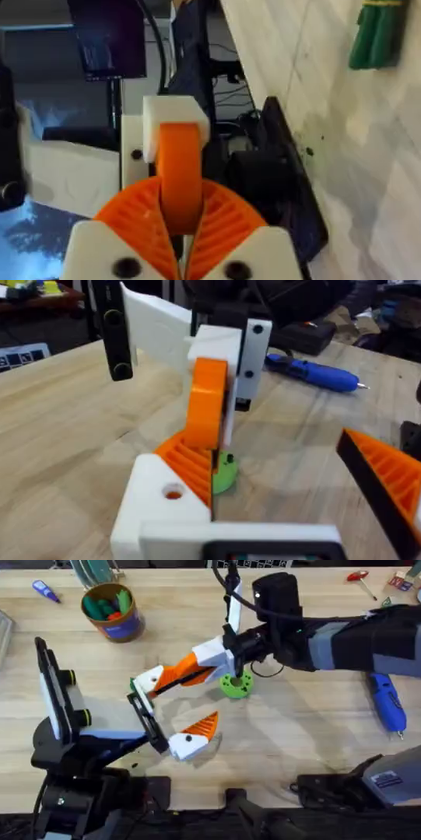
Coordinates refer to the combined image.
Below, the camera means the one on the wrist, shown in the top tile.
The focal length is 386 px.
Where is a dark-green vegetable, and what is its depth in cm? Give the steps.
Location: (379, 24)
Edges: (357, 21), (403, 30)
Span in the image = sqrt((403 - 357)^2 + (30 - 21)^2) = 47 px
True span: about 3.1 cm
Distance from the camera = focal length * true span / span in the image = 386 * 3.1 / 47 = 25.5 cm
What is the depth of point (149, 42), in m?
2.279
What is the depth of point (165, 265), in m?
0.148
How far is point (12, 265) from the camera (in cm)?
227.4
